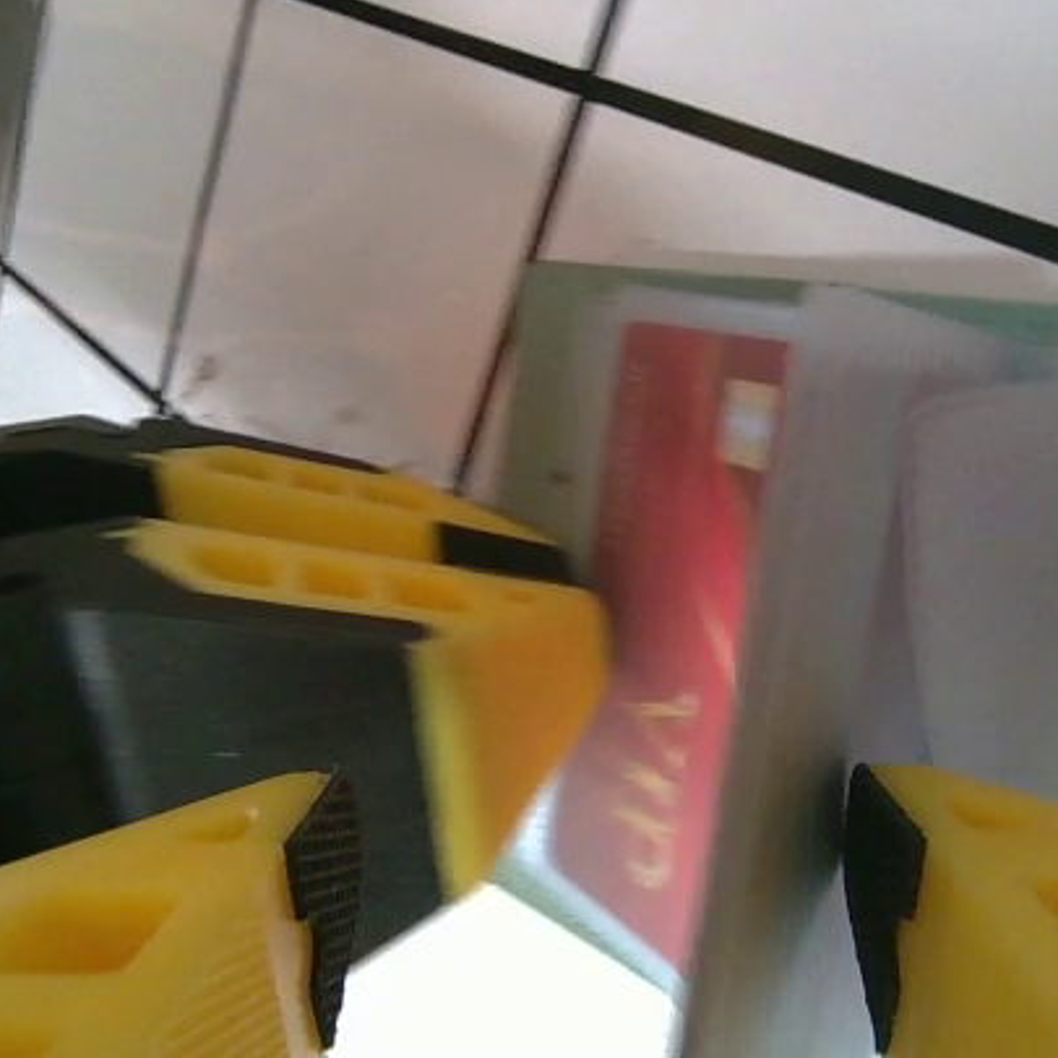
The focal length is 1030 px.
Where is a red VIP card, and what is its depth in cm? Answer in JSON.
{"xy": [697, 392], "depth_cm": 13.8}
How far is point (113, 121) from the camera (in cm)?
26.0
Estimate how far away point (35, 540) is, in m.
0.117
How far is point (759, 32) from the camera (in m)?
0.144
